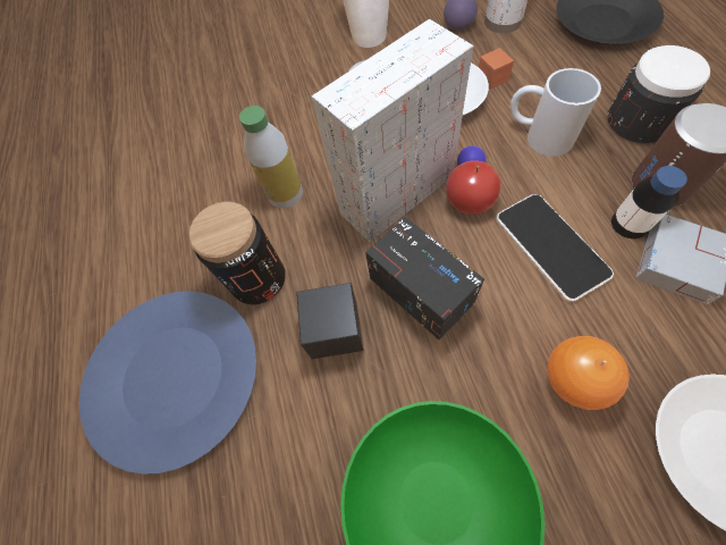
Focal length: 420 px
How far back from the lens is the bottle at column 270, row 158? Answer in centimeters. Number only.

51.1

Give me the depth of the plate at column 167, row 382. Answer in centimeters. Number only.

50.1

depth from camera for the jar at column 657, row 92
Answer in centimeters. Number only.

52.6

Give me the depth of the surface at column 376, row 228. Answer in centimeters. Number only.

55.0

